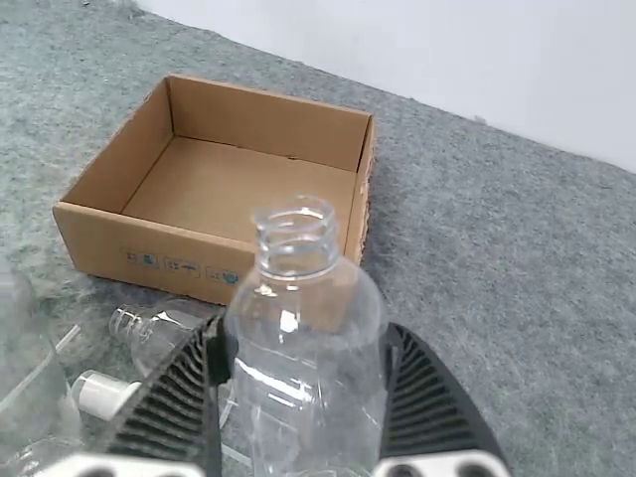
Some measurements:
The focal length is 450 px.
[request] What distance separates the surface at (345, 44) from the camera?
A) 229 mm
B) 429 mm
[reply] B
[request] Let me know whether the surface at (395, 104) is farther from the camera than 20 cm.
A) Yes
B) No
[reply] A
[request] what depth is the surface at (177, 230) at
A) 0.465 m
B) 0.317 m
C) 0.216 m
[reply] C
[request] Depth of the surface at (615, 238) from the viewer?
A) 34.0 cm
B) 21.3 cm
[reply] A
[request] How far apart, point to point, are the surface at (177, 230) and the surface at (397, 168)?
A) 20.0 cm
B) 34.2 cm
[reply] A
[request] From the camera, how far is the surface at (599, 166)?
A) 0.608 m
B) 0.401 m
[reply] B
